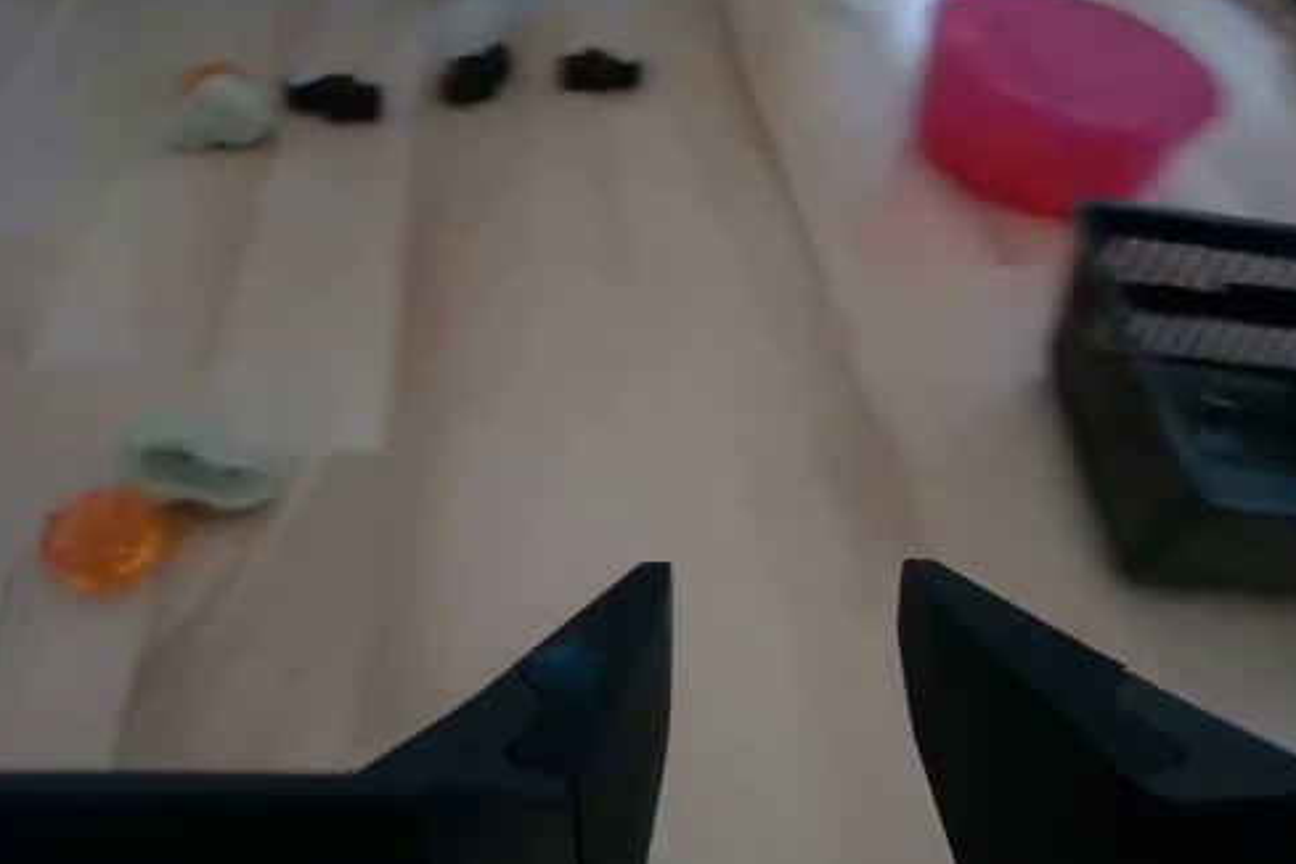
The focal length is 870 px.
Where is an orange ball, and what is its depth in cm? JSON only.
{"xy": [104, 547], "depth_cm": 18.9}
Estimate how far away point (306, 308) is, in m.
0.254
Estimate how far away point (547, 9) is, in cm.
39.4
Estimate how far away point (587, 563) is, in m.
0.212
